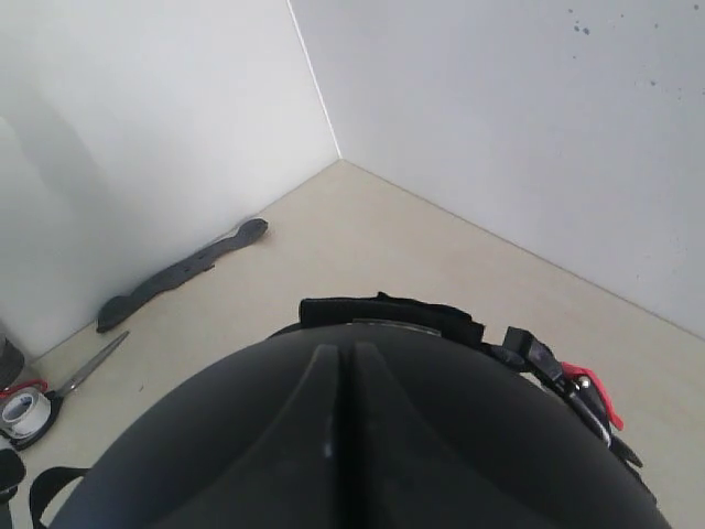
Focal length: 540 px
[request] depth from camera for the long black strip near column 182, row 276
Tell me briefly.
[reply] 0.83m, roughly.
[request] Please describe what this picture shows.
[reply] The picture shows a large, dark, rounded object with straps and a red part beside it on a beige surface, with scissors, a white roll of tape and a long dark strip near pale walls.
[request] whether the tape roll near column 23, row 410 is farther from the viewer than the point at column 174, row 283
(Y/N)
[reply] N.
[request] the depth at the point at column 614, row 288? Answer in a sentence.
[reply] Its depth is about 0.62m.
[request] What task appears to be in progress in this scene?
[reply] The exact task is unclear, but the camera appears to be positioned over a work surface holding tools and strapped items.
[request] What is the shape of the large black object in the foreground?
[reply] Rounded, like a dome
